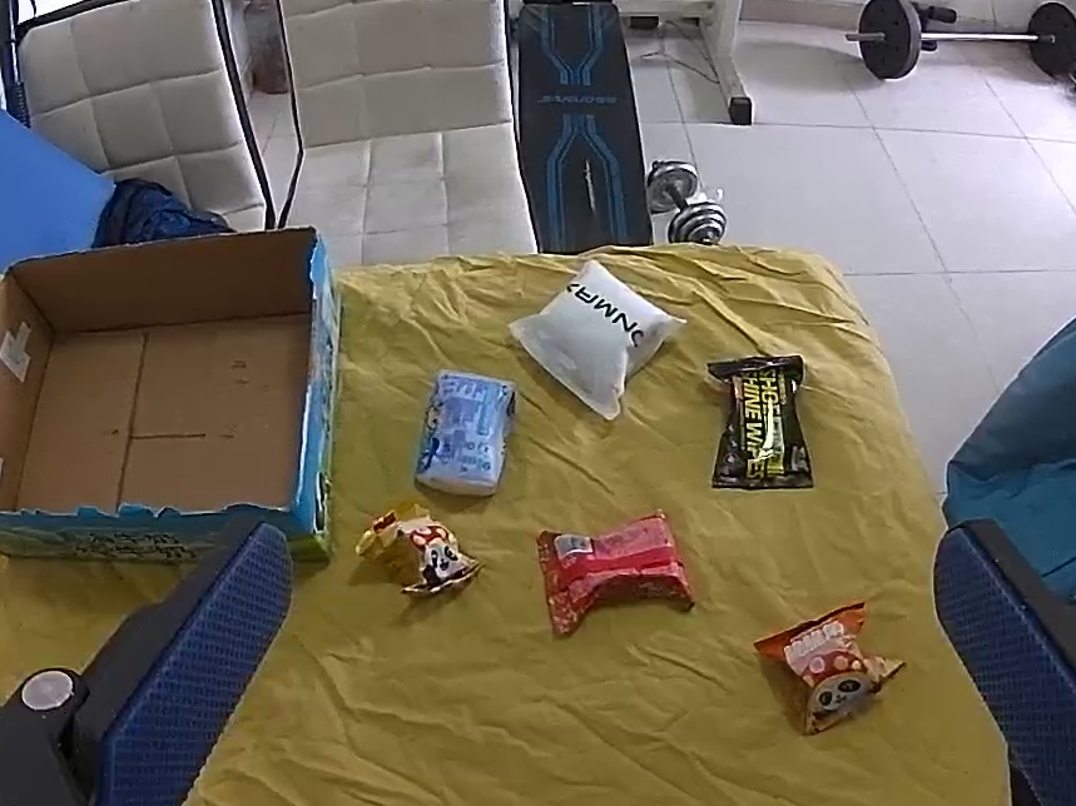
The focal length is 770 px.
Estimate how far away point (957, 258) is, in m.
1.789
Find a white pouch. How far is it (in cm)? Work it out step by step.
Location: (595, 333)
Edge pixels: (556, 381), (627, 284)
Size in the image = sqrt((627 - 556)**2 + (381 - 284)**2) = 120 px
Real size ~ 10.1 cm
Depth = focal length * real size / size in the image = 770 * 10.1 / 120 = 64.8 cm
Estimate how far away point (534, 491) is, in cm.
58.1
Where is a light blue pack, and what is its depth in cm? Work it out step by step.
Location: (470, 431)
Edge pixels: (454, 495), (476, 374)
Size in the image = sqrt((476 - 454)**2 + (495 - 374)**2) = 123 px
Real size ~ 9.7 cm
Depth = focal length * real size / size in the image = 770 * 9.7 / 123 = 60.7 cm
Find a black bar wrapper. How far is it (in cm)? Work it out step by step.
Location: (759, 421)
Edge pixels: (758, 356), (763, 489)
Size in the image = sqrt((763 - 758)**2 + (489 - 356)**2) = 133 px
Real size ~ 11.0 cm
Depth = focal length * real size / size in the image = 770 * 11.0 / 133 = 63.7 cm
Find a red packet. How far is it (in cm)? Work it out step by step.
Location: (611, 567)
Edge pixels: (543, 586), (680, 553)
Size in the image = sqrt((680 - 543)**2 + (586 - 553)**2) = 141 px
Real size ~ 10.0 cm
Depth = focal length * real size / size in the image = 770 * 10.0 / 141 = 54.6 cm
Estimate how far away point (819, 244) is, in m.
1.778
